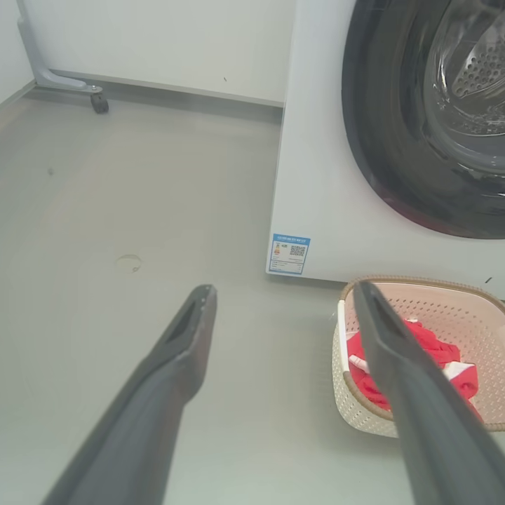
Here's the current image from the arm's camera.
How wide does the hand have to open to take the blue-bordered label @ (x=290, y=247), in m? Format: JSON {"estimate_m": 0.067}
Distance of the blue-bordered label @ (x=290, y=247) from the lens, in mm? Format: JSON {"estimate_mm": 642}
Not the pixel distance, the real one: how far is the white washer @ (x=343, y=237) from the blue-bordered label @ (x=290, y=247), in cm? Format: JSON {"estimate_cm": 10.1}
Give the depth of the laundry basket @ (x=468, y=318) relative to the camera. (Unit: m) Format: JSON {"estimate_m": 0.617}
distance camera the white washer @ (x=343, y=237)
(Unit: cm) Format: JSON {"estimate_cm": 61.2}
